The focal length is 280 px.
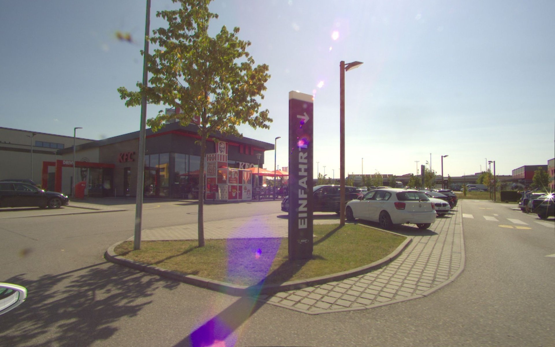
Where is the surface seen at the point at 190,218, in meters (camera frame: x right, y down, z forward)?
(-3.90, 1.69, 12.65)

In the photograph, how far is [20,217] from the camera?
1149 centimetres

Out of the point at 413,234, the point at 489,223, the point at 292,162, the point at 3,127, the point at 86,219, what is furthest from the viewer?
the point at 3,127

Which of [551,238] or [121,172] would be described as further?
[121,172]

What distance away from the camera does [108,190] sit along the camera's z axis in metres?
30.2

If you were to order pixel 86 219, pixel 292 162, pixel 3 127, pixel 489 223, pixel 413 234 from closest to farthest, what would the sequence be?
1. pixel 292 162
2. pixel 413 234
3. pixel 86 219
4. pixel 489 223
5. pixel 3 127

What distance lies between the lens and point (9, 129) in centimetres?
4440

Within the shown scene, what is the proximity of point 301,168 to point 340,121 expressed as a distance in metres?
5.88

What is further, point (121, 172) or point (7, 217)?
point (121, 172)

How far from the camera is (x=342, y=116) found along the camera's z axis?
34.3 ft

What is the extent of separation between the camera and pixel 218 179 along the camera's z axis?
22965mm

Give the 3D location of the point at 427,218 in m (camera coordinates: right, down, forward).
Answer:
(5.05, 1.30, 9.59)

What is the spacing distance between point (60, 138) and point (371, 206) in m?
57.8

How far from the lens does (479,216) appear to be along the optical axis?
56.0 ft

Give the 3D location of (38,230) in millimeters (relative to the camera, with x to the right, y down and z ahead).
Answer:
(-7269, 1501, 8634)

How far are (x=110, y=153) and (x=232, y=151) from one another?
1334 cm

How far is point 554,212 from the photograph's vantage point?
1499cm

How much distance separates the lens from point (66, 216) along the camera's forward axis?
12054 mm

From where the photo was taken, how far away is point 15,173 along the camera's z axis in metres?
42.3

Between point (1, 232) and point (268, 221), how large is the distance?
8656 millimetres

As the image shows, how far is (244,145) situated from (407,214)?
26.5 m

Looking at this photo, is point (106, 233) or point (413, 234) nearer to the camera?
point (106, 233)

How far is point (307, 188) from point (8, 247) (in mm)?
6993
